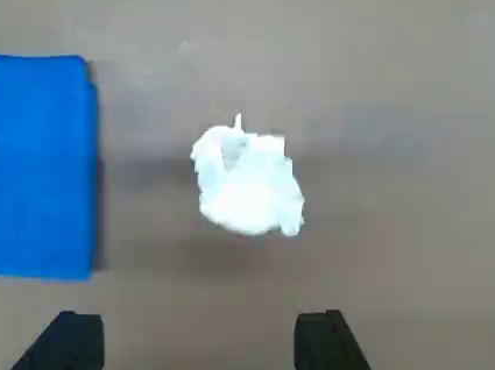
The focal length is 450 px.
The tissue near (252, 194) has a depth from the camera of 366 mm.
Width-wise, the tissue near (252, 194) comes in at 79 mm.
